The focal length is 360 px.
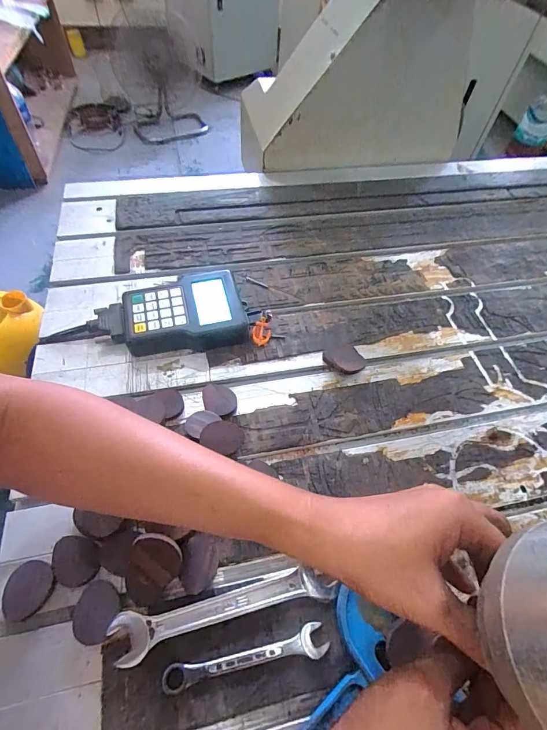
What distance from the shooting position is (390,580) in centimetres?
19.0

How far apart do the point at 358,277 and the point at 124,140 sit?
227.6 cm

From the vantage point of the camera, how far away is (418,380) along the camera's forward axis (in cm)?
45.8

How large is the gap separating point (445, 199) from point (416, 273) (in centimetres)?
23.4

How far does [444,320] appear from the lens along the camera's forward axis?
520mm

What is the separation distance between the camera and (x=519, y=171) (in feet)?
2.534

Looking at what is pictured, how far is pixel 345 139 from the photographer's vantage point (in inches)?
27.71

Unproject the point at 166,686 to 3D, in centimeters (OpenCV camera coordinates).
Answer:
(-8.1, 24.5, 27.8)

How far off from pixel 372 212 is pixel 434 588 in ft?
2.010

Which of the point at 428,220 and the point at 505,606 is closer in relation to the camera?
the point at 505,606

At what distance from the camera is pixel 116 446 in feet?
0.817

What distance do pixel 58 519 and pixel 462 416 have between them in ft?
1.467

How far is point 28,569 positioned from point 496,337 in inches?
23.61

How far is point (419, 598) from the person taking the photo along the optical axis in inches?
7.36

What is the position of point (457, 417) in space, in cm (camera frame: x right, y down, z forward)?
(21.8, 6.3, 43.4)

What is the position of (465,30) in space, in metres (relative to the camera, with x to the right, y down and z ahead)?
(0.319, -0.554, 0.605)

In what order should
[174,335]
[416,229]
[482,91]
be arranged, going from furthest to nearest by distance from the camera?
[482,91]
[416,229]
[174,335]

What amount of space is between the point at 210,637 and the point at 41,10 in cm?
272.9

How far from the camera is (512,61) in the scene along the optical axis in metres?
0.987

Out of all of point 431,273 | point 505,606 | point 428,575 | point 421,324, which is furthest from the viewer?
point 431,273

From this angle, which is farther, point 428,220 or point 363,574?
point 428,220

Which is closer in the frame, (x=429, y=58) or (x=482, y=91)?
(x=429, y=58)

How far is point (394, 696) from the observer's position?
0.639ft
